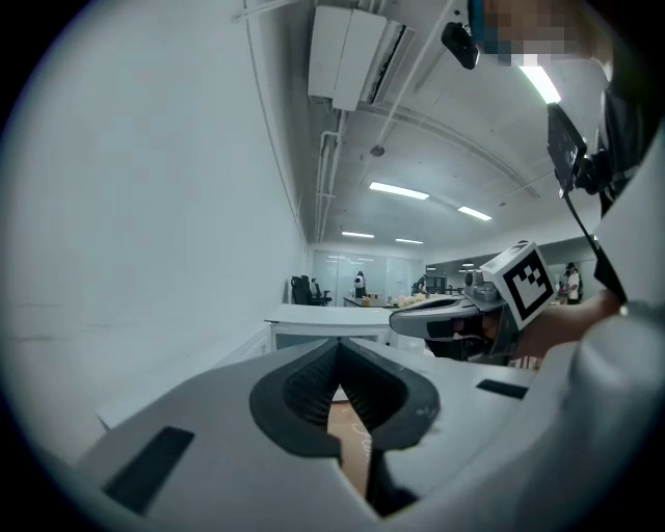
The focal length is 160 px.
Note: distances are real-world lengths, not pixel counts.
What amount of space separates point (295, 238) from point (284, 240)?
87.7cm

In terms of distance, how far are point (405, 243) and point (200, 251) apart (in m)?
5.634

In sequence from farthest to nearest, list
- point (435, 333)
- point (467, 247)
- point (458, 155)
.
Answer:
point (467, 247) → point (458, 155) → point (435, 333)

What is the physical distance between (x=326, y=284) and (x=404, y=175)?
3.641 m

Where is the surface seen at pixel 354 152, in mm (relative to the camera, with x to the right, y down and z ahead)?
(405, -2071, 2549)

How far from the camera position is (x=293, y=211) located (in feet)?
7.665

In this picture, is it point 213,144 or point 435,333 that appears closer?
point 435,333

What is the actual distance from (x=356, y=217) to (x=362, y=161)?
8.094 feet

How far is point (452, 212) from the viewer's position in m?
3.906

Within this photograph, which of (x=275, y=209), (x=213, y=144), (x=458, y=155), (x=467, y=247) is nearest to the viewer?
(x=213, y=144)

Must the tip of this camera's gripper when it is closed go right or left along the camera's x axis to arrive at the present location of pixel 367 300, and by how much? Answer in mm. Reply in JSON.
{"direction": "right", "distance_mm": 541}

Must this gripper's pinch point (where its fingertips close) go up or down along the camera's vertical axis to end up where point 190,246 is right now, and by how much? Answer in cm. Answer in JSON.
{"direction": "up", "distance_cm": 11.0}

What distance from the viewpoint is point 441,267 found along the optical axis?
502.4cm

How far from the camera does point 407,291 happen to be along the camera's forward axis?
4891 millimetres

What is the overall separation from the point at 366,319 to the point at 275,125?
152.2cm

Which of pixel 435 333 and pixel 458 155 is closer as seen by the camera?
pixel 435 333

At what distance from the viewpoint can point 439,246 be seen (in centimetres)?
509.7

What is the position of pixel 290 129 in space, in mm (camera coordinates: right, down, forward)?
(-490, -1541, 1444)

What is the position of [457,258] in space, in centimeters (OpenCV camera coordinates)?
(423.5, -16.7, 450.7)

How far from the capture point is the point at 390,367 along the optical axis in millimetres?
66

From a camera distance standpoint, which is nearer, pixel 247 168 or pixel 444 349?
pixel 444 349

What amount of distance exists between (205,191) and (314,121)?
2.318 m

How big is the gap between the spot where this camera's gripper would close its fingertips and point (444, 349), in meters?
0.129

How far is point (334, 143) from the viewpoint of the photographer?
5.433 ft

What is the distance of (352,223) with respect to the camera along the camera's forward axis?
207.63 inches

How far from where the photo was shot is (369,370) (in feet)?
0.239

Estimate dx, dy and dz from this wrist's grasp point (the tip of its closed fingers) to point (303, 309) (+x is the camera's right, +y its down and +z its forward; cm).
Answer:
(-11.9, 12.2, 46.8)
